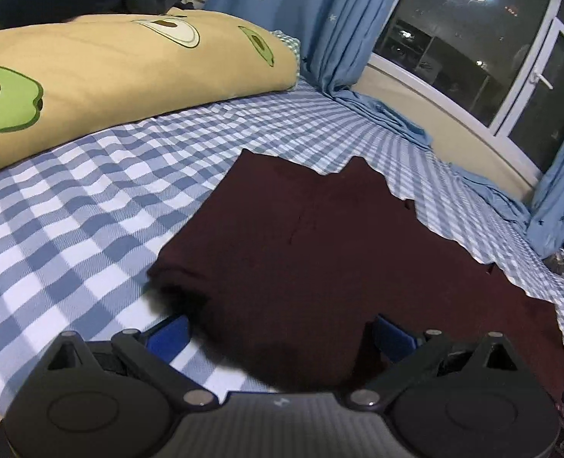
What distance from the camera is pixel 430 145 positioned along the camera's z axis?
1.233 metres

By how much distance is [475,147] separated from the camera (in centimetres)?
118.2

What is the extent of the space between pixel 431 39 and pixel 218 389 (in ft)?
5.595

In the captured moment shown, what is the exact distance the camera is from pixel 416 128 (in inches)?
47.58

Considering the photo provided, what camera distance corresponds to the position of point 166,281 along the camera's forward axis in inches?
5.26

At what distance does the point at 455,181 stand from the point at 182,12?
1.096 metres

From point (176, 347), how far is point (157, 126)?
11.68 inches

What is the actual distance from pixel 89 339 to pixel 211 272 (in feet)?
0.249

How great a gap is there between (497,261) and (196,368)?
62.1 centimetres

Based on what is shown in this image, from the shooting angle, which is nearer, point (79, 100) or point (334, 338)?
point (334, 338)

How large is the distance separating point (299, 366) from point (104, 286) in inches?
4.59

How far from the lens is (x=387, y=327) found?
0.123 meters

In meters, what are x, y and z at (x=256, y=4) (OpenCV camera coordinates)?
(-0.138, -1.218, 1.166)

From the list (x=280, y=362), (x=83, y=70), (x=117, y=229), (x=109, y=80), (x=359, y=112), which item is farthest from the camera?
(x=359, y=112)

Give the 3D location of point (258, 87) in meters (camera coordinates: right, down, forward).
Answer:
(-0.054, -0.336, 0.609)

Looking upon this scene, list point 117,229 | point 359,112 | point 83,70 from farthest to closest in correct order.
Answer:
point 359,112
point 83,70
point 117,229

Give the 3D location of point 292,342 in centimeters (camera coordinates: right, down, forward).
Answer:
(0.5, 5.5, 13.0)

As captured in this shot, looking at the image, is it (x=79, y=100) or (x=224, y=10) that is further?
(x=224, y=10)

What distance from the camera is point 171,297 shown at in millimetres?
151

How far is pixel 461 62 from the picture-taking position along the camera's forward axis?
1105mm

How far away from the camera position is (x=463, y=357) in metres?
0.077

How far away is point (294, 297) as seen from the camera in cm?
15.1

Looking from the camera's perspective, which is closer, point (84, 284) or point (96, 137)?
point (84, 284)
